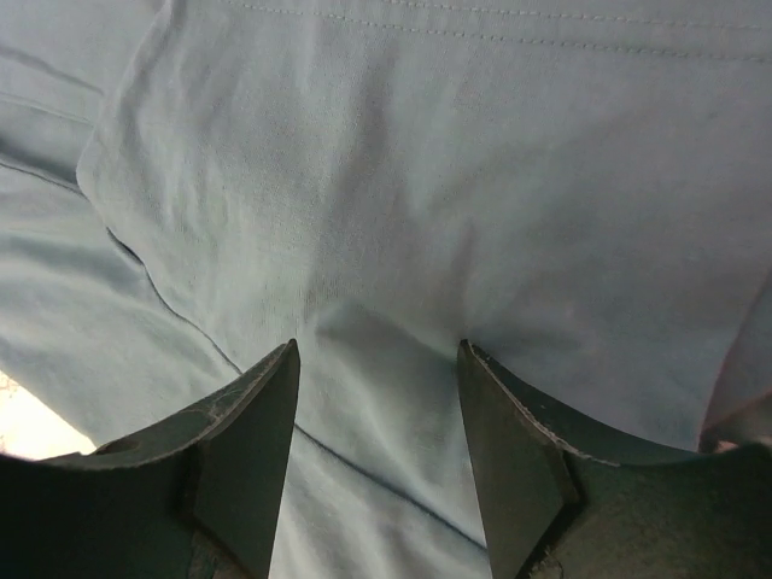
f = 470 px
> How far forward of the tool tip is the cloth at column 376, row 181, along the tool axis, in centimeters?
I'd say 4.7 centimeters.
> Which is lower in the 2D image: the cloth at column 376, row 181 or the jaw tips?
The jaw tips are lower in the 2D image.
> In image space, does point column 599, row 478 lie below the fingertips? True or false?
True.
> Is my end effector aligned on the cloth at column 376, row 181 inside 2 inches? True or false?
True.
